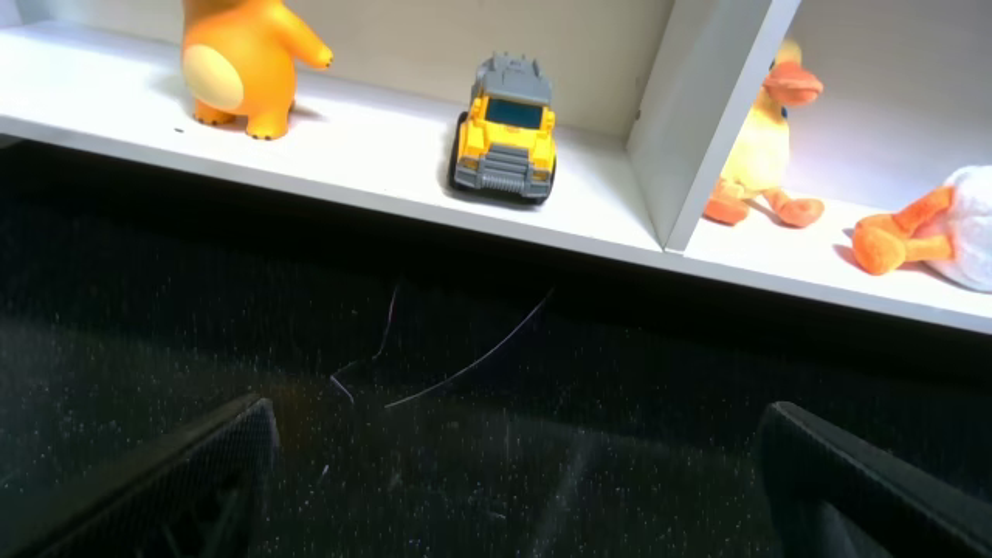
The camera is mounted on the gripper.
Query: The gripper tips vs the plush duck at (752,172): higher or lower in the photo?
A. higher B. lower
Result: B
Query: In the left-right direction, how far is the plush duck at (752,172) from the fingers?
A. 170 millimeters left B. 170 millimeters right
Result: B
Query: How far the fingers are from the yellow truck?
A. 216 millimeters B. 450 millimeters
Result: A
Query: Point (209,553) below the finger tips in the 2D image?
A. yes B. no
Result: A
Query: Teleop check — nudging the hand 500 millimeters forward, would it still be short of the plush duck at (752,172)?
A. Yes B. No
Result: B
